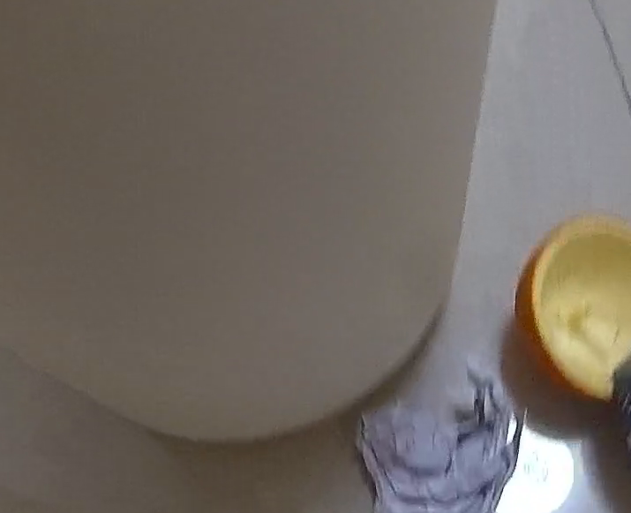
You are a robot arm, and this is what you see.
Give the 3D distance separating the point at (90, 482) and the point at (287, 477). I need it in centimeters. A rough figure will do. 11 centimeters.
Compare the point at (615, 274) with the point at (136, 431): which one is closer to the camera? The point at (615, 274).
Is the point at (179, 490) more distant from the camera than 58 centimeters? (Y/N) N.
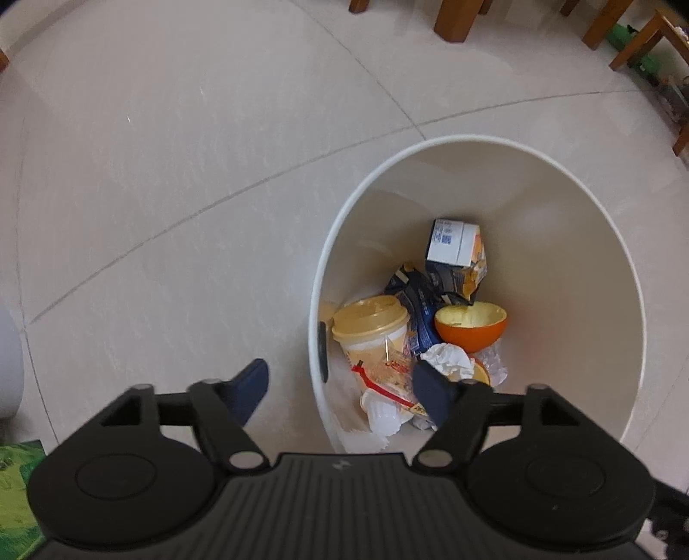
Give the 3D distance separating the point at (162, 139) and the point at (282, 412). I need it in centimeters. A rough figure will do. 41 centimeters.
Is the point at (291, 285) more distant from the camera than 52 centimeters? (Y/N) N.
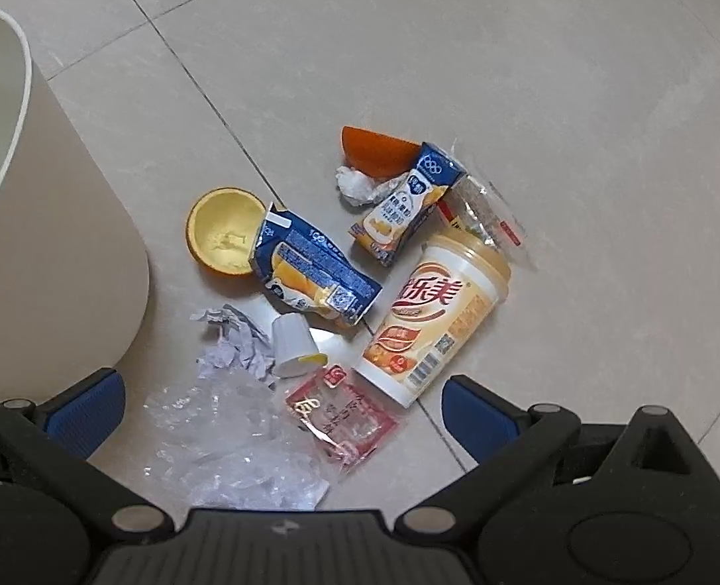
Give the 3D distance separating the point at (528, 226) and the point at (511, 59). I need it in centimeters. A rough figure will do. 23 centimeters.
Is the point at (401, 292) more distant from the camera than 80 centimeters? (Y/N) N.
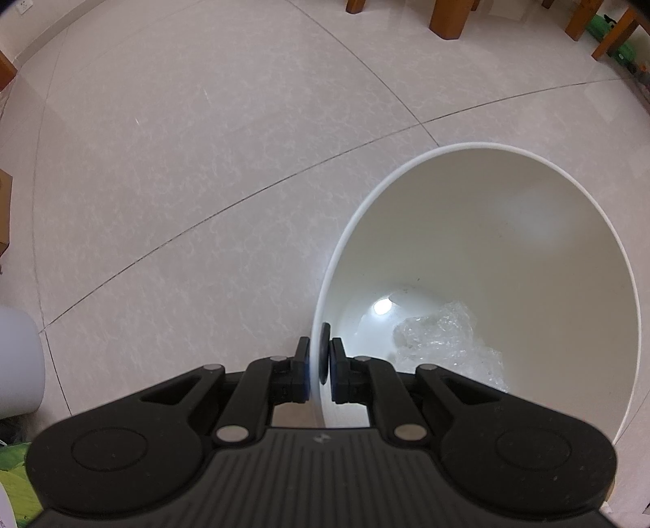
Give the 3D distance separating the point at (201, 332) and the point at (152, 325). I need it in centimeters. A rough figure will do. 7 centimeters.
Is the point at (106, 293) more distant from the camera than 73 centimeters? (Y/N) N.
